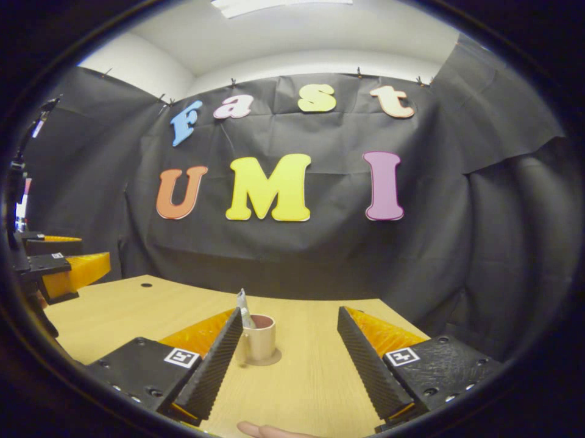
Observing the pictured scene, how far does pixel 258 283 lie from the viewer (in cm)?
75.1

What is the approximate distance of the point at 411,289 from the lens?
628 mm

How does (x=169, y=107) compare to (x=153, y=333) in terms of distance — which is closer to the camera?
(x=153, y=333)

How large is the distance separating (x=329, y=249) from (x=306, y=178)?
1.098 feet

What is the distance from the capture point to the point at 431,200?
2.101ft

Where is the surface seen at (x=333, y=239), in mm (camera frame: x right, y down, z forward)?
(152, 89, 718)

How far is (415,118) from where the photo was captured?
695mm

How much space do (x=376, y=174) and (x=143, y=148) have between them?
1430 mm

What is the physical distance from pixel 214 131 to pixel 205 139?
71 mm

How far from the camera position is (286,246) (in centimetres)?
75.0

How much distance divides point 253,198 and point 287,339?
2.072 feet

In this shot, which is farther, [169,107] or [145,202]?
[169,107]

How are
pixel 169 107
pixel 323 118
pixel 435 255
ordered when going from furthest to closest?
pixel 169 107 > pixel 323 118 > pixel 435 255

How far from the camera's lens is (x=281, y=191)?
0.806m

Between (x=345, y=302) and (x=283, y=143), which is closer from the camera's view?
(x=345, y=302)

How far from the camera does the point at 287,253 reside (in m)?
0.743

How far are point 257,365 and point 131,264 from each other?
103.7cm

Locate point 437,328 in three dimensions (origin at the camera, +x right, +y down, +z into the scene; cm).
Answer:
(65.4, 55.2, 55.1)

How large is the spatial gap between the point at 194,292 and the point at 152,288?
0.215 m

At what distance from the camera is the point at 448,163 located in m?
0.623

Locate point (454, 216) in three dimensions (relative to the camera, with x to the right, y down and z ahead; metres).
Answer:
(0.655, -0.015, 0.592)

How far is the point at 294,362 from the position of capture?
12.34 inches

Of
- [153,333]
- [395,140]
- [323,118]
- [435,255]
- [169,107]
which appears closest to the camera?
[153,333]
